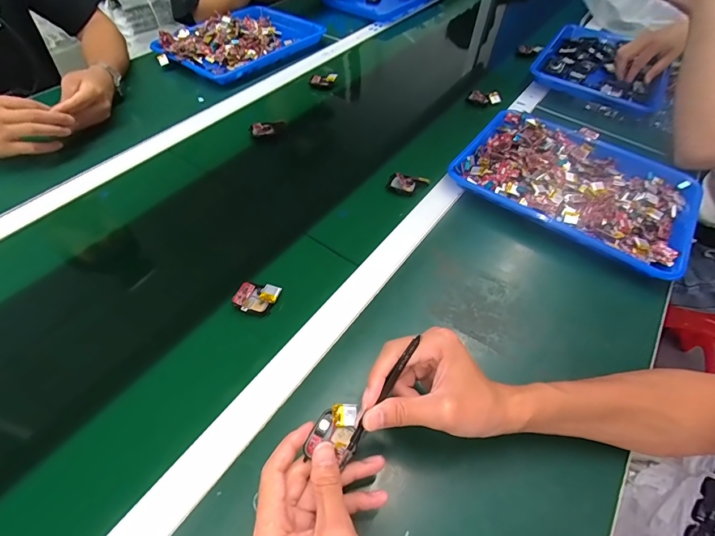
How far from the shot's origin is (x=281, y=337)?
1.399 ft

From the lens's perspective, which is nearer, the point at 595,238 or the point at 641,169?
the point at 595,238

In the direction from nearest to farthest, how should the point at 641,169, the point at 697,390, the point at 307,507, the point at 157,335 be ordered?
the point at 307,507
the point at 697,390
the point at 641,169
the point at 157,335

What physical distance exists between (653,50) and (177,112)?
3.064ft

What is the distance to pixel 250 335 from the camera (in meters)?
0.415

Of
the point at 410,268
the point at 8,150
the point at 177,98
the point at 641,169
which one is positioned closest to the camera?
the point at 410,268

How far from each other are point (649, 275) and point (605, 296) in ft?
0.223

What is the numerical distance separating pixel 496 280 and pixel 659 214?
0.280 meters

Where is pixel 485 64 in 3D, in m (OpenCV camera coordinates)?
(0.600, -0.950, 1.752)

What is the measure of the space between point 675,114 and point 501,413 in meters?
0.821

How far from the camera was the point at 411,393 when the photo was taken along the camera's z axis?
0.322 meters

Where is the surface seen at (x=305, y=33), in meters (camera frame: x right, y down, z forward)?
(-0.125, -0.560, 0.892)

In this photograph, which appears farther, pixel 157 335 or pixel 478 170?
pixel 157 335

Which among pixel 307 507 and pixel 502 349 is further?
pixel 502 349

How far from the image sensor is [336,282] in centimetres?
47.7

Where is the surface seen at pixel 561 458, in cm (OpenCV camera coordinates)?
(19.1, 17.8, 35.0)

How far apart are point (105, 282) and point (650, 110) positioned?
1428 mm

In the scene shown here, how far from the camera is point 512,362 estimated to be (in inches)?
16.43

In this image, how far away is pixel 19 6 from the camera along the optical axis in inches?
27.79

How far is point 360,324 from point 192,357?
0.181m

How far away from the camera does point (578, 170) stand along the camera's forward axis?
599 mm

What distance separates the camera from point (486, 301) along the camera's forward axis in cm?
45.9

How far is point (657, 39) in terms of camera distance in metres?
0.736
